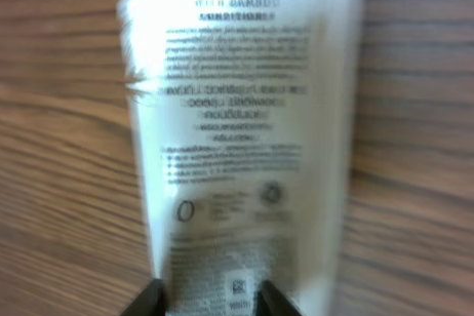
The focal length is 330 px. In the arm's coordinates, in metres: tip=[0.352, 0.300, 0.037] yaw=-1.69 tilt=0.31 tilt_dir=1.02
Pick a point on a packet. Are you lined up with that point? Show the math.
Packet: at (240, 58)
Going straight down, the gripper lands at: (208, 298)
Gap right in the image: about 0.005 m
Gap up in the image: about 0.065 m
Image right, in the arm's axes = (cos(yaw), sin(yaw)) = (cos(-1.69), sin(-1.69)) = (-0.119, -0.993)
Image up, in the arm's axes = (-sin(yaw), cos(yaw)) = (0.993, -0.119)
Move = gap right * image right + gap up * image up = 0.005 * (-0.119, -0.993) + 0.065 * (0.993, -0.119) = (0.064, -0.013) m
Goal = tip + move = (0.352, 0.300) + (0.064, -0.013) = (0.416, 0.287) m
Distance to move = sqrt(0.064^2 + (-0.013)^2) = 0.065 m
Lined up (within 0.02 m)? 0.065 >= 0.02, so no
